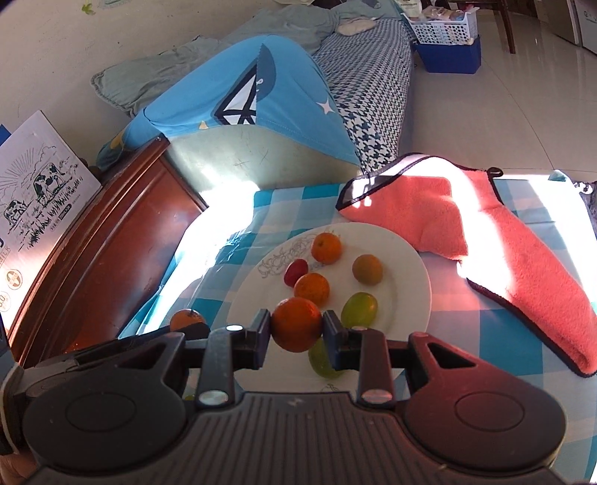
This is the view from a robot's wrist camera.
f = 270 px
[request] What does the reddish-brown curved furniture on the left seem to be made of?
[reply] It seems to be made of dark, polished wood.
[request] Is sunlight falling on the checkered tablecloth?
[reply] Yes, bright patches of sunlight fall across the cloth.
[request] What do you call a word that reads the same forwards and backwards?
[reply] A palindrome
[request] What distance separates the orange at (x=296, y=324) from the spot at pixel (x=136, y=227), in m? No need to be exact. Leave out the unit.
[reply] 0.39
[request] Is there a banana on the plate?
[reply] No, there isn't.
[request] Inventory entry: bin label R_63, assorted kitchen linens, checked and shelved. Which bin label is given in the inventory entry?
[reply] R_63
